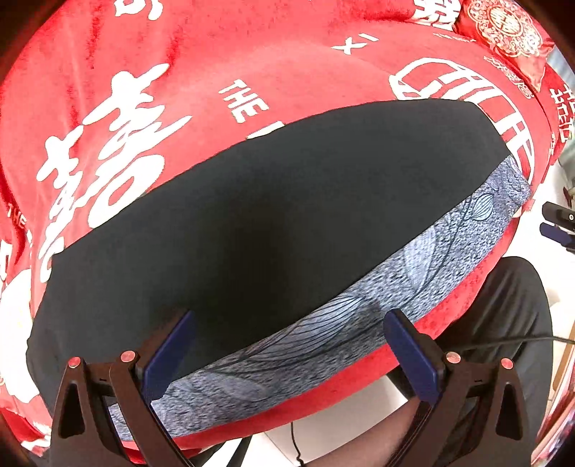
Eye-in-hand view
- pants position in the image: <273, 230>
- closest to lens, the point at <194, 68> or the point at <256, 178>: point at <256, 178>
